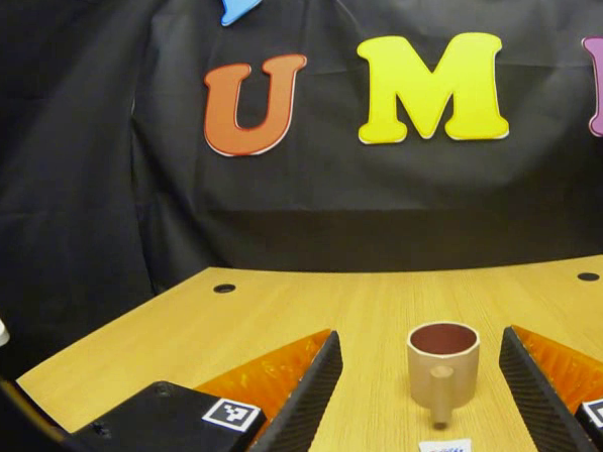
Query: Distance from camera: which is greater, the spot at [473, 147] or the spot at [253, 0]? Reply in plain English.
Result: The farther one is the spot at [253, 0].
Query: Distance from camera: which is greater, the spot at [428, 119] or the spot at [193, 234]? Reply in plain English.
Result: The farther one is the spot at [193, 234].
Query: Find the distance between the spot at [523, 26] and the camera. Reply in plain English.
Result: The spot at [523, 26] sits about 0.502 m away.
